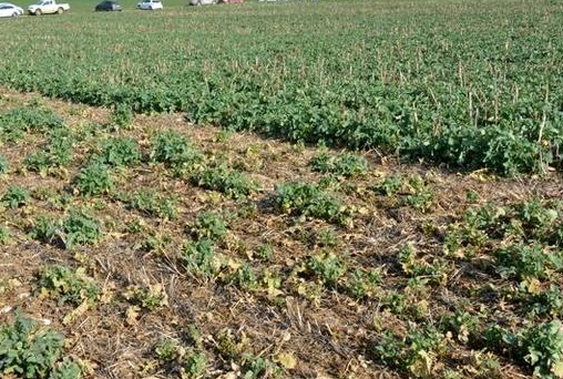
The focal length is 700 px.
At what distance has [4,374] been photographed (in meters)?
4.92

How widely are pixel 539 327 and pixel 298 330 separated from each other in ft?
5.57

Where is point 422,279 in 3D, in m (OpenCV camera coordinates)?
(1.16, 0.75, 5.81)

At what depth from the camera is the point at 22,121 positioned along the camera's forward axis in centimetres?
1240

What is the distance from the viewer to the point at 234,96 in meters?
13.1

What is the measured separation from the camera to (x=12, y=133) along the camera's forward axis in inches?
462

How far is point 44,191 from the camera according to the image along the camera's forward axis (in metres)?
8.65

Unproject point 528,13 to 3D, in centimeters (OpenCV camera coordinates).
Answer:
(1187, -847, 3404)

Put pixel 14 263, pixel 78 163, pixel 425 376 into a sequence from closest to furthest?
pixel 425 376 → pixel 14 263 → pixel 78 163

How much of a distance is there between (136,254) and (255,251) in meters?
1.17

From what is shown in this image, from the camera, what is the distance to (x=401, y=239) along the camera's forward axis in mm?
6652

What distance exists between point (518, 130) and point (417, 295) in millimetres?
4552

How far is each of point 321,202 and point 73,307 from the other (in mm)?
2748

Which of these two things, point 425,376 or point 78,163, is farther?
point 78,163

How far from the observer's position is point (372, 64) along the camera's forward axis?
58.3ft

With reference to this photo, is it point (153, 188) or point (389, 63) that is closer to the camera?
point (153, 188)

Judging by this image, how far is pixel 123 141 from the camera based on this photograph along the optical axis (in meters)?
10.1

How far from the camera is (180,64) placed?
19.4m

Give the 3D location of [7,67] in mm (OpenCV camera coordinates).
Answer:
(-8097, -3615, 20282)

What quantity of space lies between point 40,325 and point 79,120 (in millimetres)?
7949

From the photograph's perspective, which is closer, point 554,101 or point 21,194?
point 21,194

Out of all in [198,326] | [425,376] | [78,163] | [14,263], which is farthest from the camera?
[78,163]

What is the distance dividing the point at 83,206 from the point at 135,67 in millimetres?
11707
